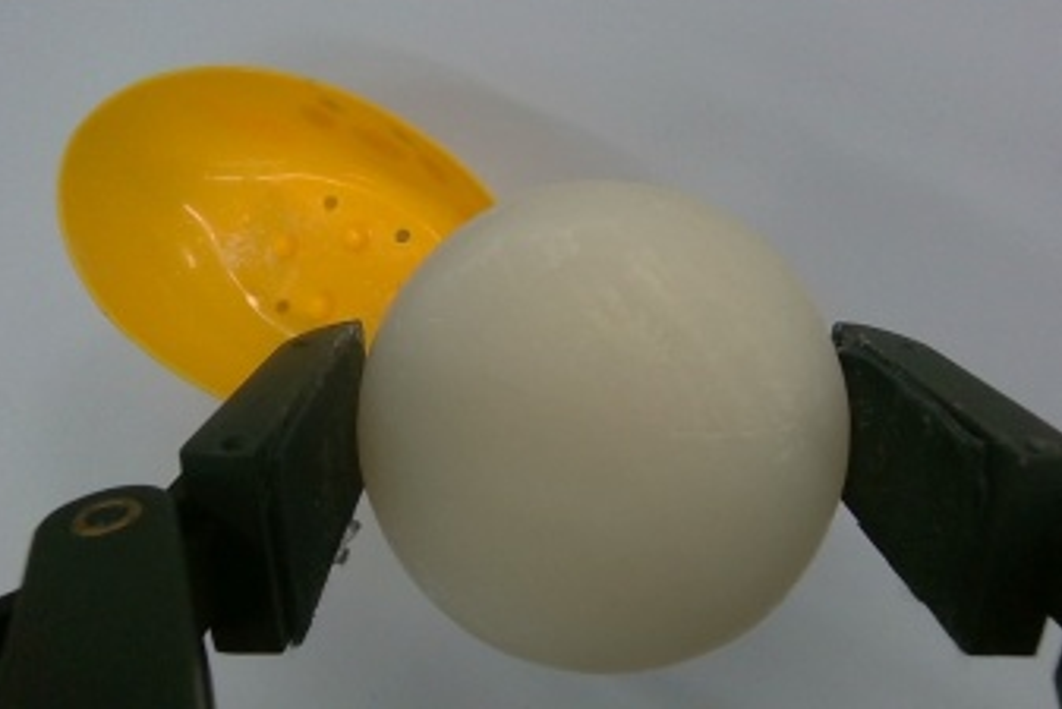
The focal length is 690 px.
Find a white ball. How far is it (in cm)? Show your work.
Pixel: (603, 401)
Edge pixels: (360, 426), (846, 426)
Span in pixels = 846 - 360 = 486 px
Physical span ~ 6.4 cm
Depth = focal length * physical span / span in pixels = 690 * 6.4 / 486 = 9.1 cm
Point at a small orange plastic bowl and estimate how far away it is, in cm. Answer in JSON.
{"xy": [259, 200], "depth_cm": 19.1}
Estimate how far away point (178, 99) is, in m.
0.173
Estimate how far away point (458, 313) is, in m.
0.087
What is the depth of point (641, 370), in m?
0.083
